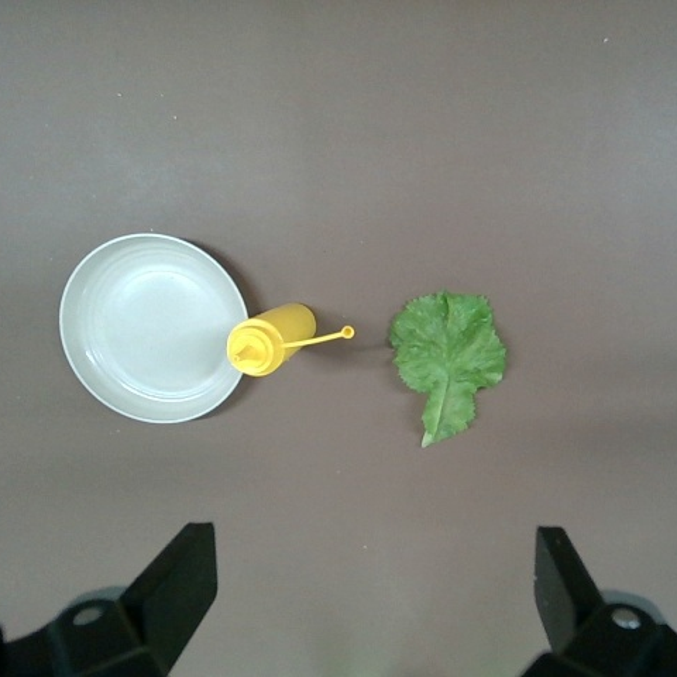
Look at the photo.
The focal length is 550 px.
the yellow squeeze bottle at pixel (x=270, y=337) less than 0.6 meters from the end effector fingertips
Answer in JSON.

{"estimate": true}

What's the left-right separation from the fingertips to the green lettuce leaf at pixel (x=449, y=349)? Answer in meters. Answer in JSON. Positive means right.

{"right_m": 0.048}

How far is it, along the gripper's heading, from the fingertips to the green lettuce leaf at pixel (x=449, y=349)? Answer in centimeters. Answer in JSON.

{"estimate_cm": 40.8}

